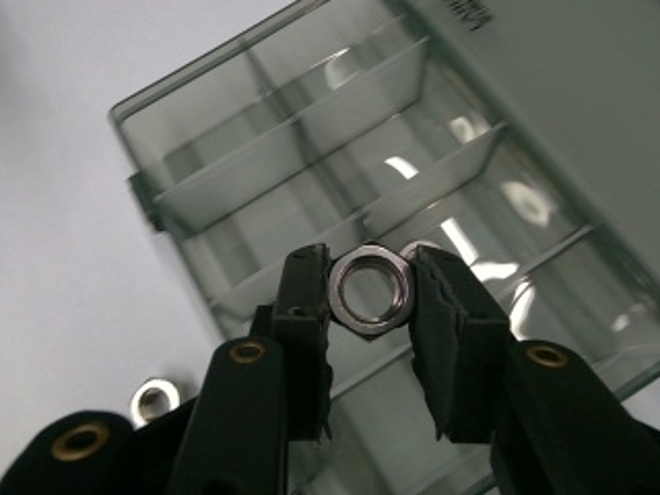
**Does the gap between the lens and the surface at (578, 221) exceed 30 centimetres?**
No

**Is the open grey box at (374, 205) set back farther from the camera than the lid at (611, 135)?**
No

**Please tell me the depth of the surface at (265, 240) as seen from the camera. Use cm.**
20.7

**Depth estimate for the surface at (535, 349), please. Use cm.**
7.0

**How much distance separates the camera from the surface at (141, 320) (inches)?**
8.0

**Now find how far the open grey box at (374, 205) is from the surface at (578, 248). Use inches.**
3.6

